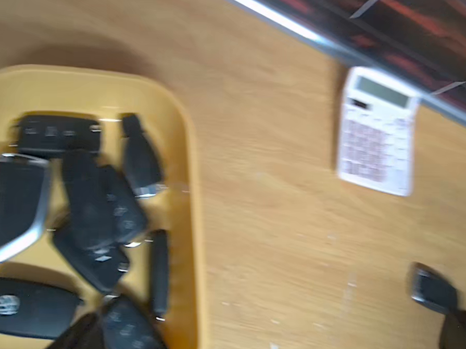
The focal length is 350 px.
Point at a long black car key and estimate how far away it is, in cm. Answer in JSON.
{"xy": [50, 133], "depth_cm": 30.9}
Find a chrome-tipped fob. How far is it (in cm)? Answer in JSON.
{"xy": [22, 177], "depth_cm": 28.6}
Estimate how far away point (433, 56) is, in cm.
54.5
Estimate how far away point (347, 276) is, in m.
0.420
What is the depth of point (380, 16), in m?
0.496
